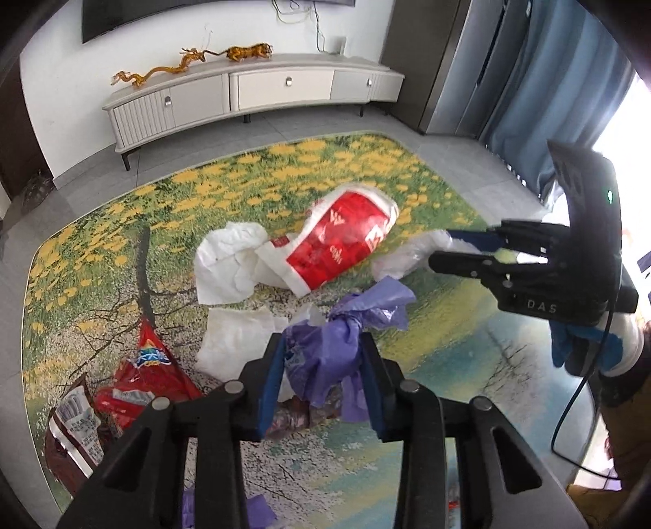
Query: Tell me: the flowered rug at (407, 174) or the red snack wrapper at (142, 374), which is nearer the camera?
Result: The red snack wrapper.
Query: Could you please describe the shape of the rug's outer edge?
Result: The rug has a rounded, curved edge.
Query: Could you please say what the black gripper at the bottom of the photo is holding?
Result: A crumpled purple plastic bag
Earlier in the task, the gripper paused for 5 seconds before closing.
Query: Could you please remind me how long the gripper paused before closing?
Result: It paused for 5 seconds.
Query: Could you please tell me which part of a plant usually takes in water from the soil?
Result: The roots
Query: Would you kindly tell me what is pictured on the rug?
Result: It shows a nature scene with trees and yellow blossoms.
Query: Please tell me the depth of point (352, 201) as seen from the camera. Answer in inches.
Result: 7.9 inches.
